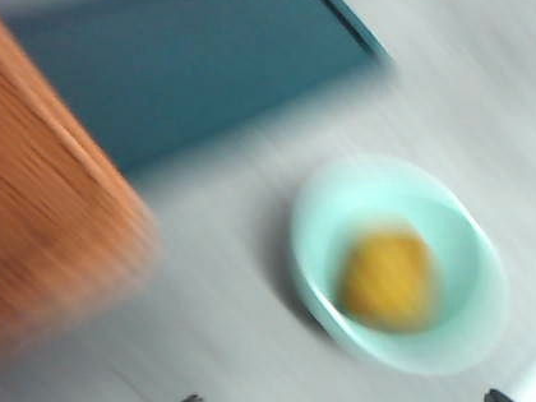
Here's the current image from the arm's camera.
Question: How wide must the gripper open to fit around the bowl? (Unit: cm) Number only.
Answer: 11.3

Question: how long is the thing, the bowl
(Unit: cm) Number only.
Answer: 16.5

